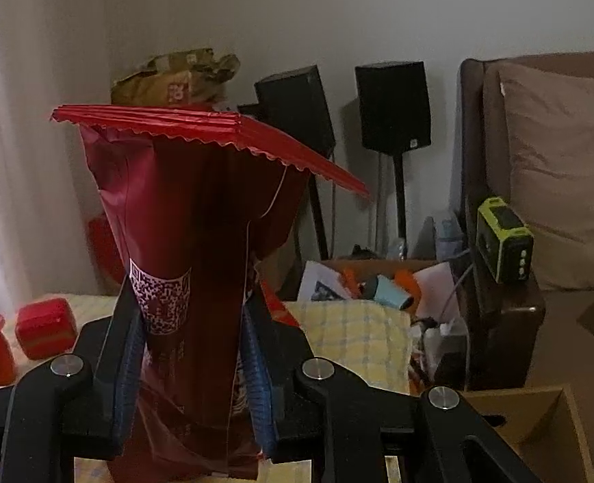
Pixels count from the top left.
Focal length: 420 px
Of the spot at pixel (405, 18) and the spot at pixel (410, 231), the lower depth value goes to the spot at pixel (405, 18).
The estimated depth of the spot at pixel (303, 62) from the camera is 1.158 meters.
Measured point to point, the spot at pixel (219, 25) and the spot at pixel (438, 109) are 0.701 meters apart.
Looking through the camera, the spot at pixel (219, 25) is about 1.140 meters away.
